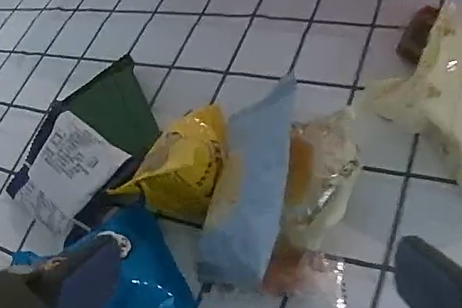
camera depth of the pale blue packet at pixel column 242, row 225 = 20.3cm
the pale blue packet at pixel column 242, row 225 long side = 8.5cm
